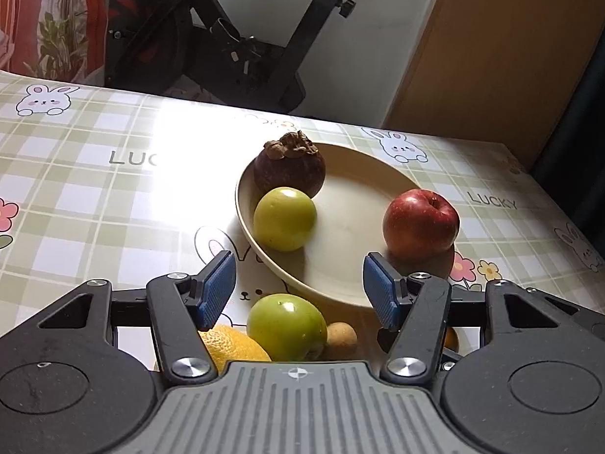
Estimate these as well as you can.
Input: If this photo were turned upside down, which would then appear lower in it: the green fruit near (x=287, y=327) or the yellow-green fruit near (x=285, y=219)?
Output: the yellow-green fruit
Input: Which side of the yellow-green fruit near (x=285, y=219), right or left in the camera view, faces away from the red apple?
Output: left
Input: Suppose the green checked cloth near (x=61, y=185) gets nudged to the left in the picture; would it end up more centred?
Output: no
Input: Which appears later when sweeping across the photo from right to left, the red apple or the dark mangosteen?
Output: the dark mangosteen
